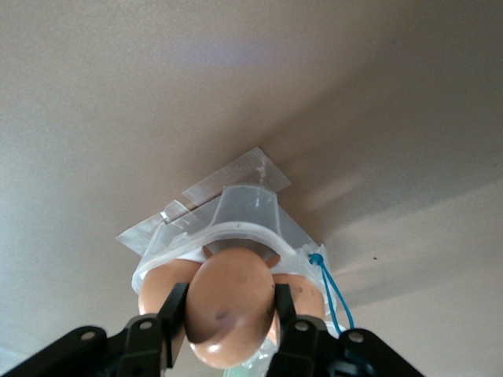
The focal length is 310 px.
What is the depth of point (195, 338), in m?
0.126
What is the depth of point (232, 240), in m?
0.155
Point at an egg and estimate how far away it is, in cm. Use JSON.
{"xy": [229, 305], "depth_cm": 12.4}
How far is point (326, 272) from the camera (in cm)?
17.6
